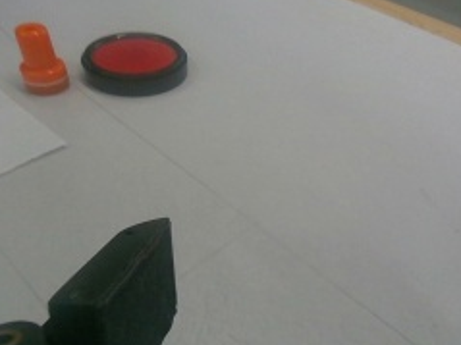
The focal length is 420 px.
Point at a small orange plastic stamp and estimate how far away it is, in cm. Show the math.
Location: (43, 68)
Endpoints: (22, 64), (55, 53)
Size in the image = √((55 − 22)² + (64 − 53)²) = 35 px
True size ≈ 2.0 cm
Depth = focal length × true size ÷ size in the image = 420 × 2.0 ÷ 35 = 24.0 cm
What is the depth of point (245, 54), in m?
0.324
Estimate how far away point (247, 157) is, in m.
0.237
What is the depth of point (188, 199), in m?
0.210
